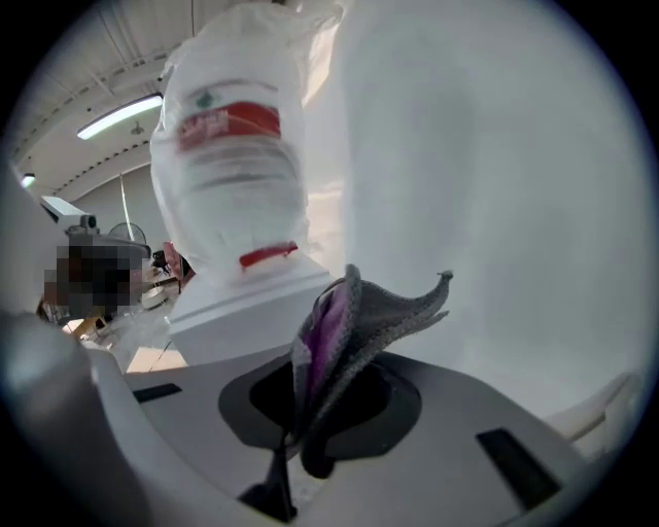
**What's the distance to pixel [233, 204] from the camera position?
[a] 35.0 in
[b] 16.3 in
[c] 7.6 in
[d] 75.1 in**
c

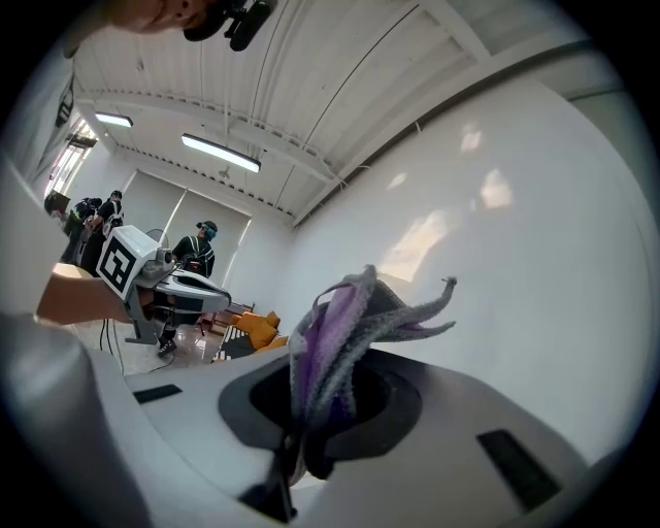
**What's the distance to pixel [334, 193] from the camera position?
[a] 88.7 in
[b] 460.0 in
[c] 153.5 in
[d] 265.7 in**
a

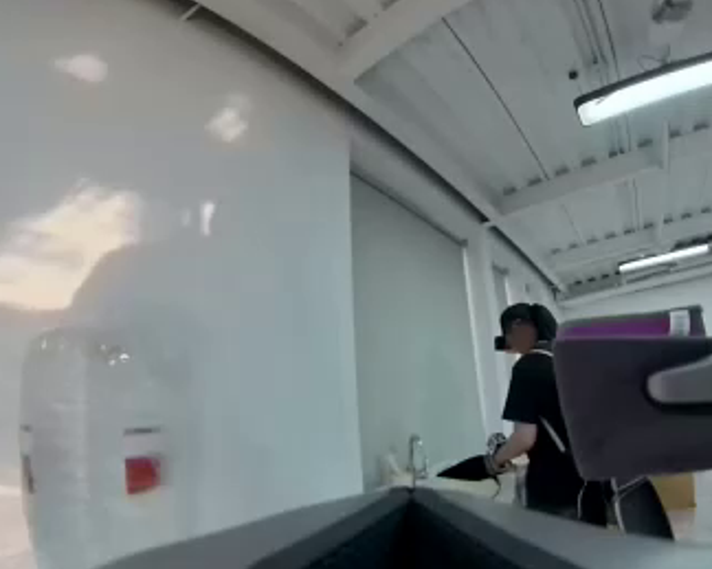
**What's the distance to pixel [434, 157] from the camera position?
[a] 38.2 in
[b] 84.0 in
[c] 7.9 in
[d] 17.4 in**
b

